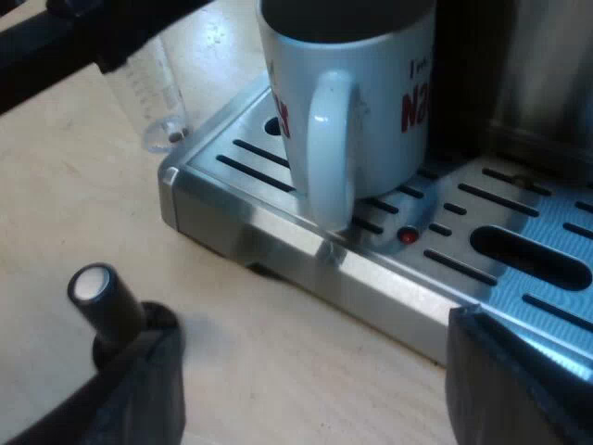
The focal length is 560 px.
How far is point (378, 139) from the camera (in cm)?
27.2
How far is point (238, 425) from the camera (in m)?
0.293
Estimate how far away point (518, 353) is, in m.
0.100
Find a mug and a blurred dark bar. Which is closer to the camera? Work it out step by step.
Mug: at (379, 94), depth: about 25.1 cm
Blurred dark bar: at (83, 36), depth: about 18.5 cm
Comparison: 18.5 < 25.1
Closer: blurred dark bar
